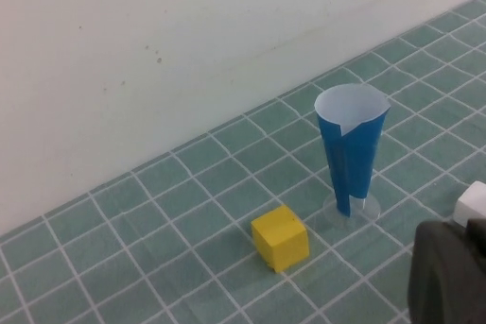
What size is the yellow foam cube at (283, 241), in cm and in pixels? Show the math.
Physical size: about 4.9 cm
Edge pixels: (267, 212), (294, 262)
Size in the image = sqrt((294 - 267)^2 + (262 - 212)^2) = 57 px
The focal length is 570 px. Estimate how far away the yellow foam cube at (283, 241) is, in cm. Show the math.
Depth = focal length * physical size / size in the image = 570 * 4.9 / 57 = 49.0 cm
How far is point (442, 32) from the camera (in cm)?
80.4
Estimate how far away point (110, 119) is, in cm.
60.3
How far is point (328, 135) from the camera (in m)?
0.470
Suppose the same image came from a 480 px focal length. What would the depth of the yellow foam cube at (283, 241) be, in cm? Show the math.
Depth = focal length * physical size / size in the image = 480 * 4.9 / 57 = 41.3 cm
